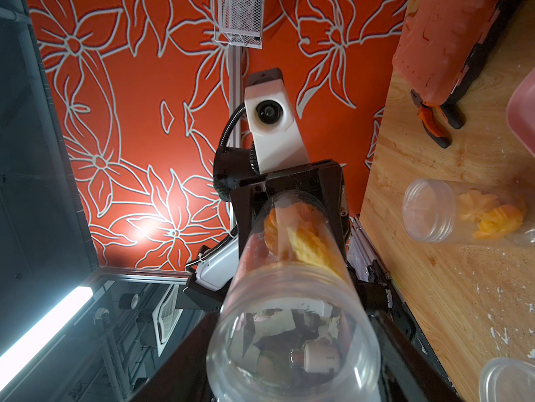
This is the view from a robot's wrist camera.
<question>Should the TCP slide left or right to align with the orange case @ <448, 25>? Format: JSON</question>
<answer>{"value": "right"}</answer>
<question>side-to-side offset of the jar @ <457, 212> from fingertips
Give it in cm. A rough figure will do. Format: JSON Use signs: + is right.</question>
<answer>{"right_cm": 15}</answer>
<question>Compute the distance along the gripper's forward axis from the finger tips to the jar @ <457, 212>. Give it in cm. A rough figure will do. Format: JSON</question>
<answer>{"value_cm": 13}</answer>
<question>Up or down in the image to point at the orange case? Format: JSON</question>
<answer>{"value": "up"}</answer>
